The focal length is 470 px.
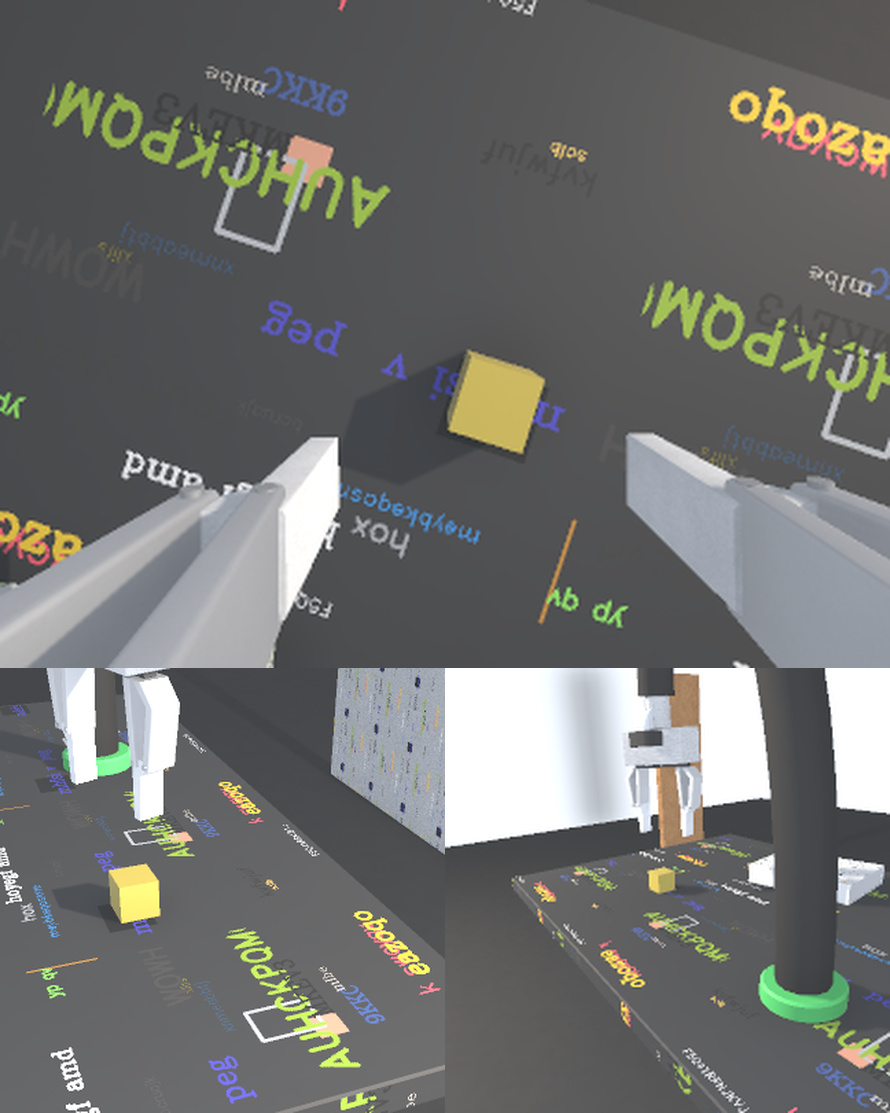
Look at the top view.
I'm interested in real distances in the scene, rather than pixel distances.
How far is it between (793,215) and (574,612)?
0.799 ft

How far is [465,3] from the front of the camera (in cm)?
24.5

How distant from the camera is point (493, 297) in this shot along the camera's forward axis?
0.835ft

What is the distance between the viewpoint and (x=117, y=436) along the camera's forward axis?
258 mm

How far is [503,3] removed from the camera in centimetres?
24.5

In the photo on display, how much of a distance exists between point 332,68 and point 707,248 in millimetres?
227

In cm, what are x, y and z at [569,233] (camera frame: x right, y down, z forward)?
(6.7, -5.6, 25.3)

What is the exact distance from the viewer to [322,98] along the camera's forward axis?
24.7cm

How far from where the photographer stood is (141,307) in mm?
253

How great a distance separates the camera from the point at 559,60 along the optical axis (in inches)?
9.72

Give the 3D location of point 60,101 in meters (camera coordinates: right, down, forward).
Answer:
(-0.212, -0.130, 0.246)

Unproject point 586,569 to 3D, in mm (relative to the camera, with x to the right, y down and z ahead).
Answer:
(76, 124, 264)

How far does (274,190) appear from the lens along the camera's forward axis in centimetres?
25.0

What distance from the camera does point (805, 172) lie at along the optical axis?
25.2cm
